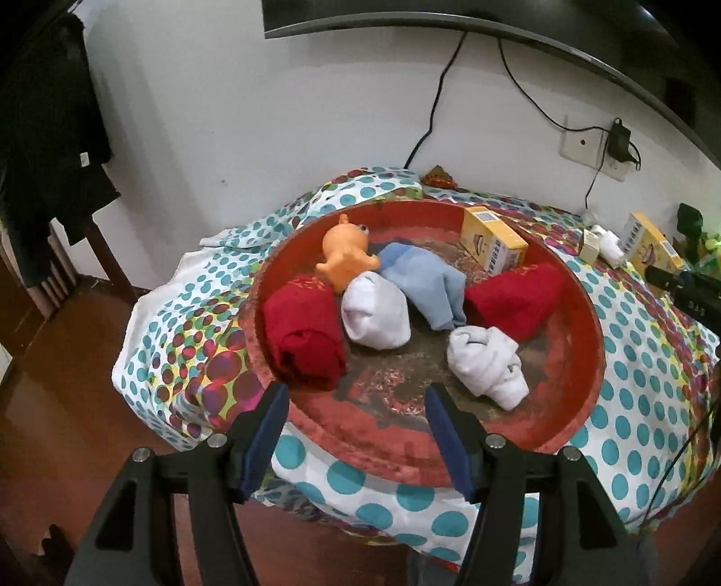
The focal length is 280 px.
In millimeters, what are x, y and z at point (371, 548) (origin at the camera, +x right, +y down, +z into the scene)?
(41, 641, 542)

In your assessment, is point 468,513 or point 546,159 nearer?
point 468,513

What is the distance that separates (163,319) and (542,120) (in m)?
0.764

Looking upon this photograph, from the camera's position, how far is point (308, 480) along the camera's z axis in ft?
0.512

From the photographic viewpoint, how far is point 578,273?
287mm

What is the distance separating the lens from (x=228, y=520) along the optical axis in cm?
4.4

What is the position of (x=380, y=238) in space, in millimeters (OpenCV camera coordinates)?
(30, -91, 337)

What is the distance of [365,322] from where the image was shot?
0.657ft

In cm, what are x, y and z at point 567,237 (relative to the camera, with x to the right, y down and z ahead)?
(35.1, -12.3, 34.9)

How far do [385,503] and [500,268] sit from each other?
0.243 m

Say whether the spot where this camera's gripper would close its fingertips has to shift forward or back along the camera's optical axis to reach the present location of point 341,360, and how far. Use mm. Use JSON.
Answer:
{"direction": "forward", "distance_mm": 65}

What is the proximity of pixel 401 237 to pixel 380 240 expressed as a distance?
28 mm

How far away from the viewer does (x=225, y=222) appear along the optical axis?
2.241ft

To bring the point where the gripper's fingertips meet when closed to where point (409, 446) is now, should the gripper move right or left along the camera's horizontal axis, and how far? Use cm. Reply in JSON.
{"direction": "right", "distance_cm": 3.6}

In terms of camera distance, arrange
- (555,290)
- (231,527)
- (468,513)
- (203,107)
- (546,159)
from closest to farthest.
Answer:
(231,527) → (468,513) → (555,290) → (546,159) → (203,107)

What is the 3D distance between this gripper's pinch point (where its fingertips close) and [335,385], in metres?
0.074

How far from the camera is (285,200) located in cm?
59.3

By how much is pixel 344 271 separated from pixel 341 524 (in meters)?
0.231

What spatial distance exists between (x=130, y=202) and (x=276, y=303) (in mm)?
1004

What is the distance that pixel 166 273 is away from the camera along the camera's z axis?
94.8 centimetres

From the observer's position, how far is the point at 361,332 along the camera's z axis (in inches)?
7.98

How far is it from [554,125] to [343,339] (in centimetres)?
51.2

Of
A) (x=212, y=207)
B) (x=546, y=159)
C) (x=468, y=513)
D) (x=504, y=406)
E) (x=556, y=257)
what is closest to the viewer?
(x=468, y=513)

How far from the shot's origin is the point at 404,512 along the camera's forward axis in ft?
0.454

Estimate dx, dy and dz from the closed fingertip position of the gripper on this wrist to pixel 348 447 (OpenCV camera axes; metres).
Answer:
(-0.004, 0.037, 0.003)

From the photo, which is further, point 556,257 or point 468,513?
point 556,257

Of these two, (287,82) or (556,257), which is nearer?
(556,257)
